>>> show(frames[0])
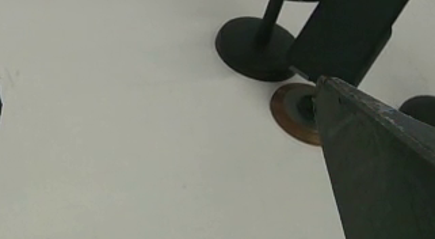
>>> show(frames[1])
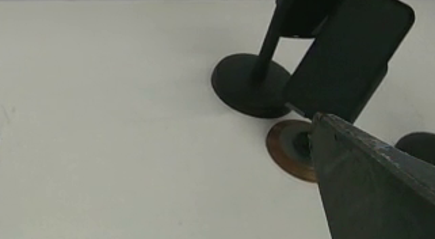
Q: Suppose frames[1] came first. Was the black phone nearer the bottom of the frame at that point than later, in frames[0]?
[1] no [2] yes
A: 2
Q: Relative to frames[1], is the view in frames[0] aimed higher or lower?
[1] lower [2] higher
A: 1
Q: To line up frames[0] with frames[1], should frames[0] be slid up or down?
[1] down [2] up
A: 1
